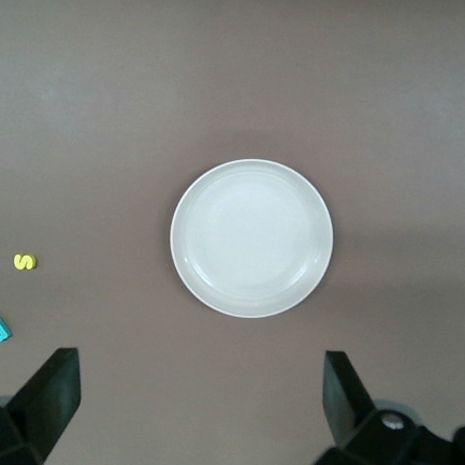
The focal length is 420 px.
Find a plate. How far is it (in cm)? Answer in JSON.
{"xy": [252, 226], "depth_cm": 52.3}
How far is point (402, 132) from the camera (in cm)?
51.2
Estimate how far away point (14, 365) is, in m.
0.561
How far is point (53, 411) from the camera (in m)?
0.127
